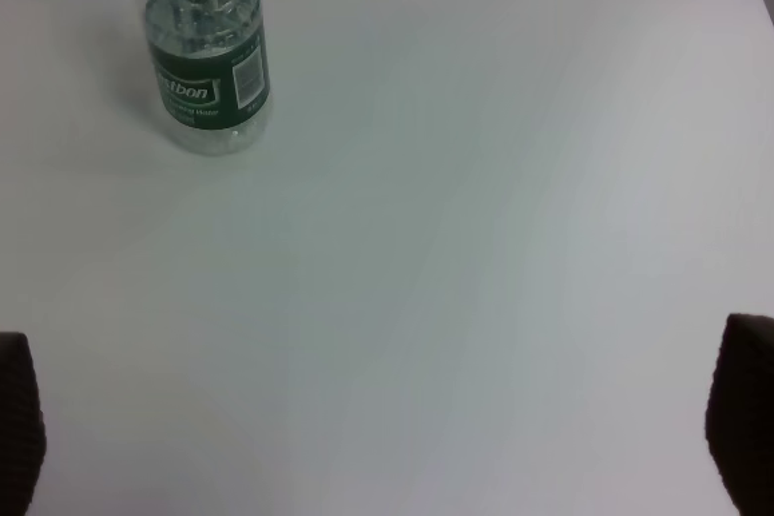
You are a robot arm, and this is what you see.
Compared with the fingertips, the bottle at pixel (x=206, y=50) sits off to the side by 7 cm left.
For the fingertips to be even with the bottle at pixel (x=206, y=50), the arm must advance 28 cm.
